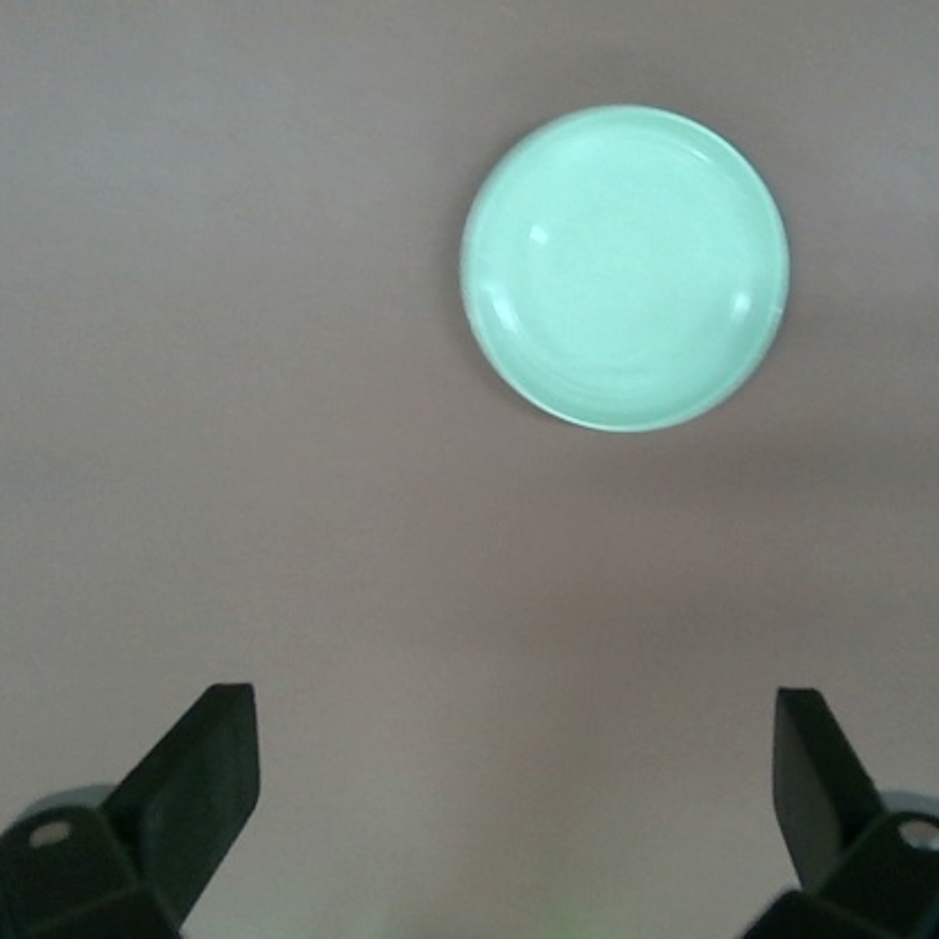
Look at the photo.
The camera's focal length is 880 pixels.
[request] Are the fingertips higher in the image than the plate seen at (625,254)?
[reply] No
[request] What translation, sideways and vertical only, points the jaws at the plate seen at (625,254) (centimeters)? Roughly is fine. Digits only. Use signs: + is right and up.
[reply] (4, 12)
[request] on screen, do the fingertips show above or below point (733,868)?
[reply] Above
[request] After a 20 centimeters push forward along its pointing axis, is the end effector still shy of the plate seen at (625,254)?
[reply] Yes
